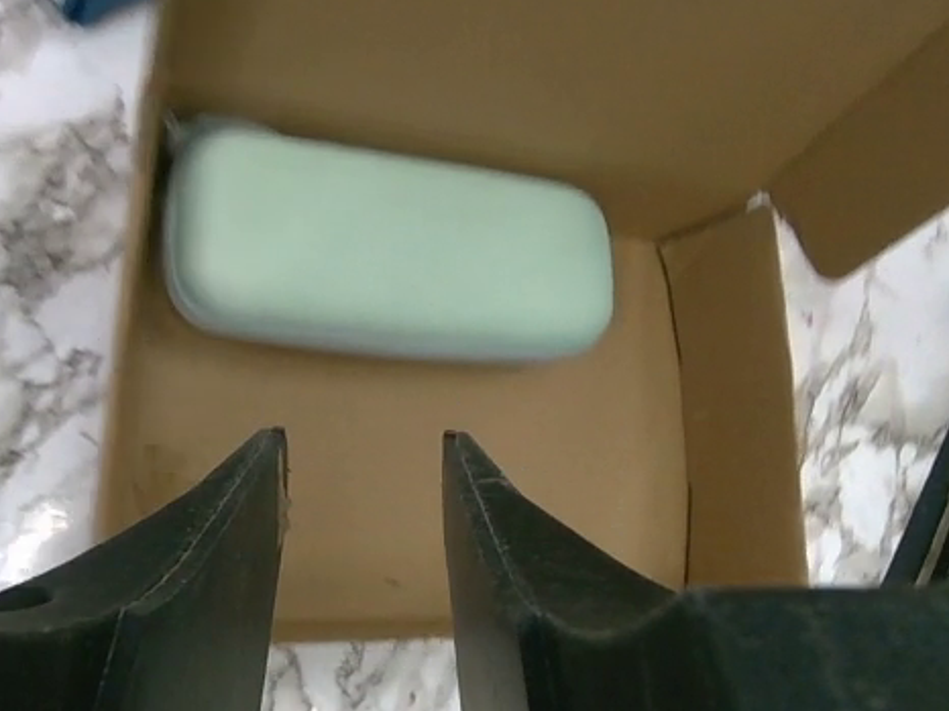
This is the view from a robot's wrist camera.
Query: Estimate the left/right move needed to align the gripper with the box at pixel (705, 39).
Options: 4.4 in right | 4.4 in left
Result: 4.4 in right
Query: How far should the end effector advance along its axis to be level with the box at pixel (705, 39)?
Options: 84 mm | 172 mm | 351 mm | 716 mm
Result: 172 mm
